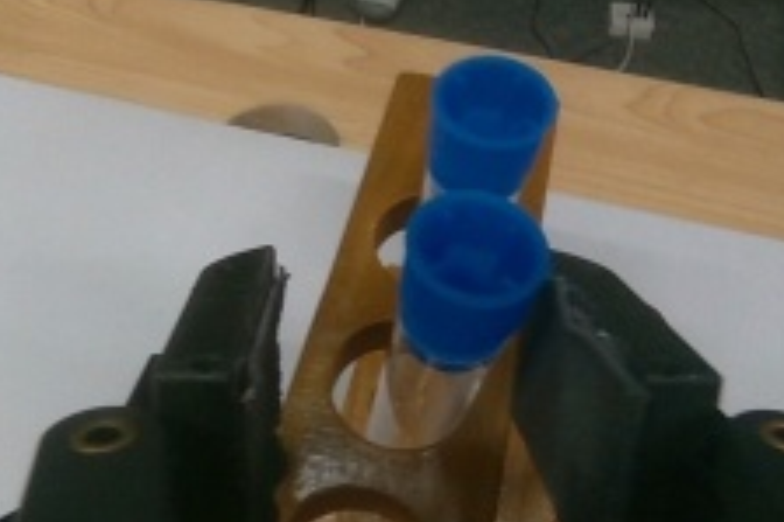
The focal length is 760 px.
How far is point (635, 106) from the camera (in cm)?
31.2
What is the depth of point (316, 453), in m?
0.113
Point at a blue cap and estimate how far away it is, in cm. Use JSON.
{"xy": [477, 264], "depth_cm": 7.8}
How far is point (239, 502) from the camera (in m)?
0.076
